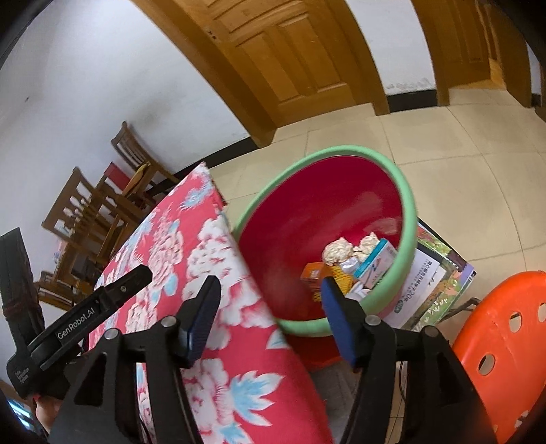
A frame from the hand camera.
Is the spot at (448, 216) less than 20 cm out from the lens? no
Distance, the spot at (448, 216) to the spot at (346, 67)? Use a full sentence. The straight-line distance between the spot at (448, 216) and the spot at (346, 67) is 110.4 cm.
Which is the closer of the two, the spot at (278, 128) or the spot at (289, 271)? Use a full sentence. In the depth comparison of the spot at (278, 128) and the spot at (289, 271), the closer one is the spot at (289, 271).
